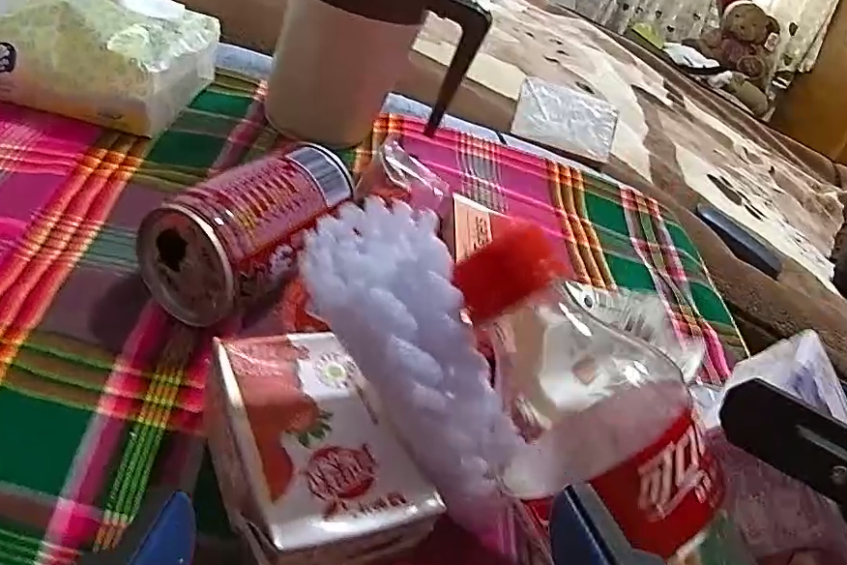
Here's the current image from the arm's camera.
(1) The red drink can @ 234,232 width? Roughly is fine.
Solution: 5 cm
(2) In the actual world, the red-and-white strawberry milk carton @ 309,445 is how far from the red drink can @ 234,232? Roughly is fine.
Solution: 8 cm
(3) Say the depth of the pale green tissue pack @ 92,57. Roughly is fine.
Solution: 26 cm
